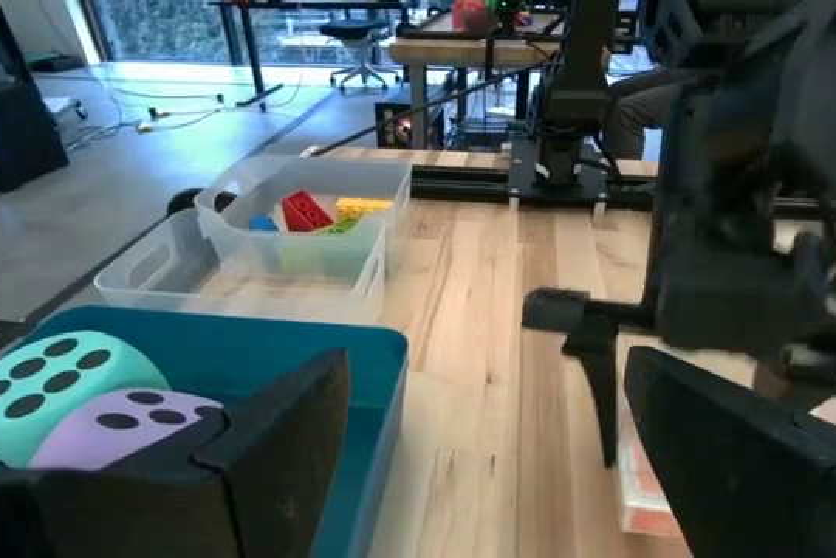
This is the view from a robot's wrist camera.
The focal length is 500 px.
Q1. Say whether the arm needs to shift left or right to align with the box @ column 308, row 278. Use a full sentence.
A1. With respect to the fingers, the box @ column 308, row 278 is located on the left.

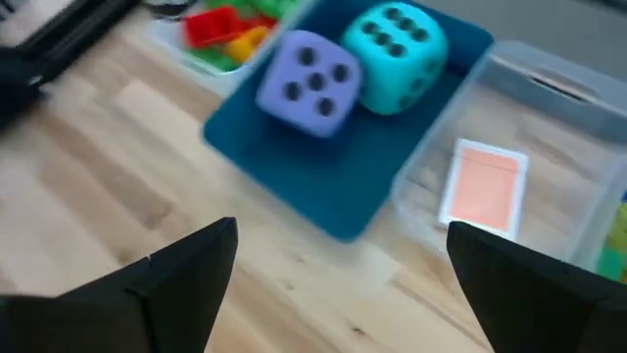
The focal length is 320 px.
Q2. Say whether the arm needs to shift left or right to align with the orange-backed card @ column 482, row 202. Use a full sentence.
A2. With respect to the fingers, the orange-backed card @ column 482, row 202 is located on the right.

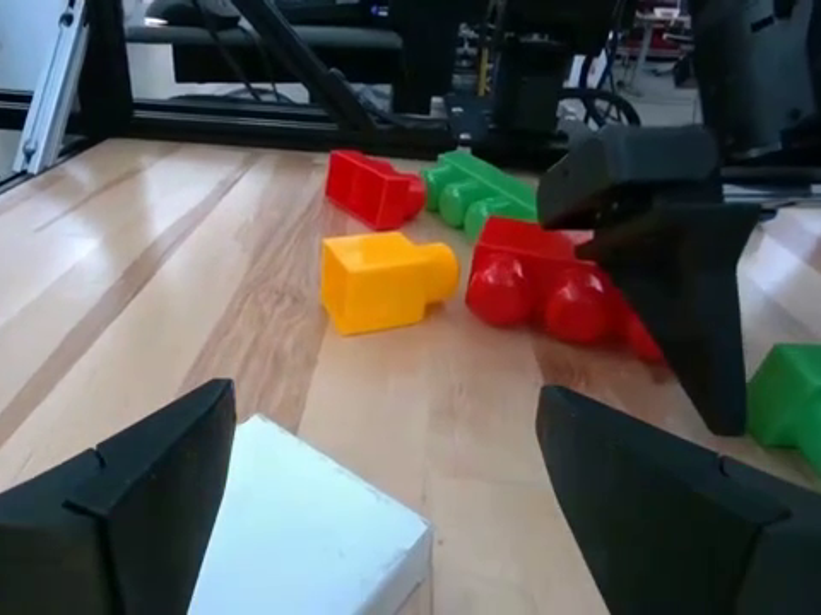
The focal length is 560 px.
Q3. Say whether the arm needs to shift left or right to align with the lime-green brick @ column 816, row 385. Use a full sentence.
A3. With respect to the fingers, the lime-green brick @ column 816, row 385 is located on the right.

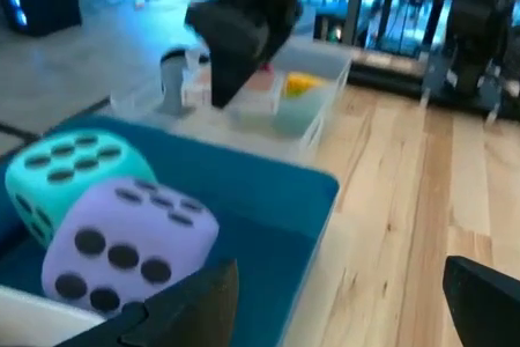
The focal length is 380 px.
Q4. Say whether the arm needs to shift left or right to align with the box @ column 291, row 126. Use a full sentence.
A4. With respect to the fingers, the box @ column 291, row 126 is located on the left.

